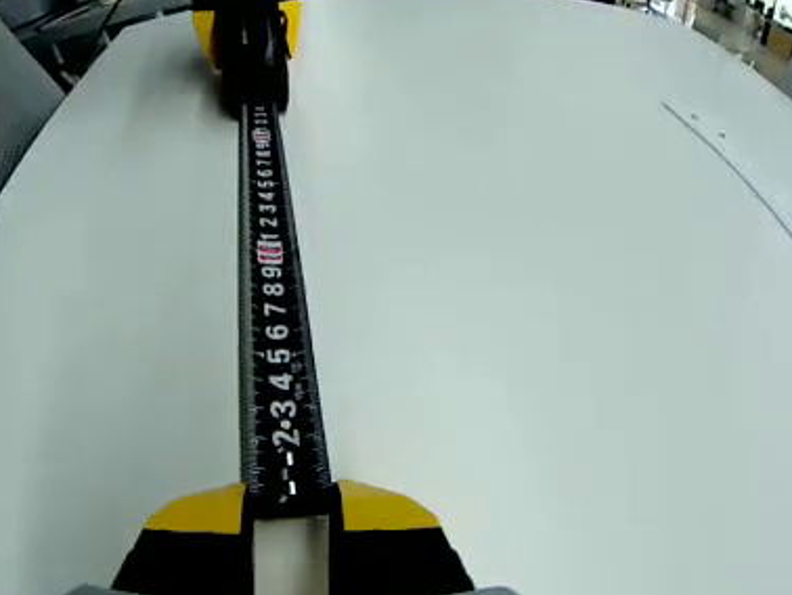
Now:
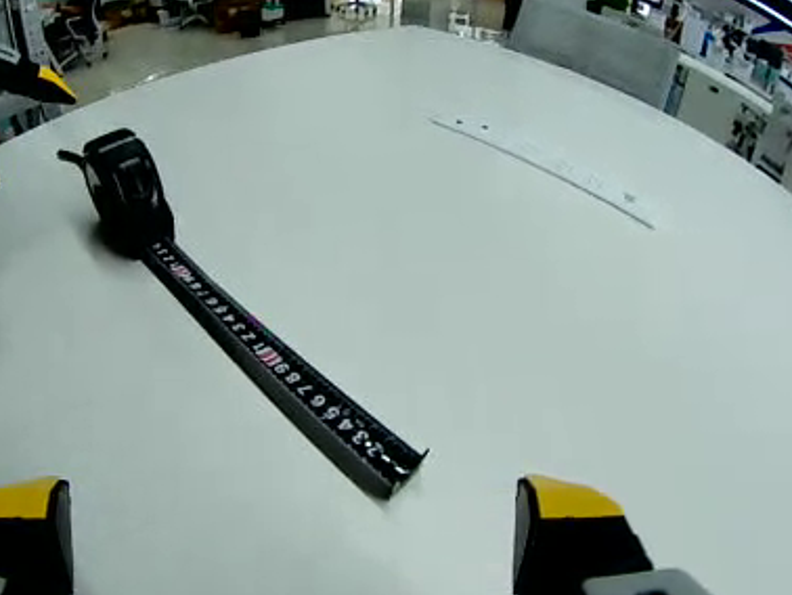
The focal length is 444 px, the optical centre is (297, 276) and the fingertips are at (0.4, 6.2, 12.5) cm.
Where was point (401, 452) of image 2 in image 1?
[310, 463]
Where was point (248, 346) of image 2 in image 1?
[256, 231]
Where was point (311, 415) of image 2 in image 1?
[248, 344]
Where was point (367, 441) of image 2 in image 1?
[288, 419]
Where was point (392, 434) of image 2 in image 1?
[319, 433]
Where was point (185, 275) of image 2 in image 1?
[262, 141]
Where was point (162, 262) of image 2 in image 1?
[250, 124]
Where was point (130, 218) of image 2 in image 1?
[237, 73]
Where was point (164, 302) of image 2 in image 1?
[227, 169]
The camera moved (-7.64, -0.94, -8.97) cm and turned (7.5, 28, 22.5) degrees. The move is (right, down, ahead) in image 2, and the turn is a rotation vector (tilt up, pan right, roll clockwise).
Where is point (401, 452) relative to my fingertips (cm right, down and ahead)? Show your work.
In image 1: (310, 463)
Lens distortion: small
Without the rotation = (310, 463) rotated by (-7.5, -28, -22.5) degrees = (176, 575)
Disparity in x = 176 - 401 = -225 px
Pixels from centre = 176 - 297 = -121 px
Depth = (focal length * move right - pixels from centre * move ahead) / disparity = (444 * (-7.64) - (-121) * (-8.97)) / (-225) = (-3392.16 - 1085.37) / (-225) = -4477.53 / (-225) = 19.9 cm
Right of the camera: about 5.0 cm
Down from the camera: about 8.6 cm
From the fingertips = (right, down, depth) - fingertips = (5.0, 8.6, 19.9) - (0.4, 6.2, 12.5) = (4.6, 2.4, 7.4) cm
Would closing now pinch that exact spot? no
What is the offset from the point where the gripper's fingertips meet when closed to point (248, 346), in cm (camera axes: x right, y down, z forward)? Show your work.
In image 1: (256, 231)
Lens distortion: small
Without the rotation = (256, 231) rotated by (-7.5, -28, -22.5) degrees = (7, 357)
Disparity in x = 7 - 248 = -241 px
Pixels from centre = 7 - 297 = -290 px
Depth = (focal length * move right - pixels from centre * move ahead) / disparity = (444 * (-7.64) - (-290) * (-8.97)) / (-241) = (-3392.16 - 2601.3) / (-241) = -5993.46 / (-241) = 24.9 cm
Right of the camera = (x - centre x) * depth / focal length = (248 - 297) * 24.9 / 444 = -2.7 cm
Down from the camera = (y - centre y) * depth / focal length = (346 - 276) * 24.9 / 444 = 3.9 cm
From the fingertips = (right, down, depth) - fingertips = (-2.7, 3.9, 24.9) - (0.4, 6.2, 12.5) = (-3.1, -2.3, 12.4) cm
Would closing now pinch that exact spot? no
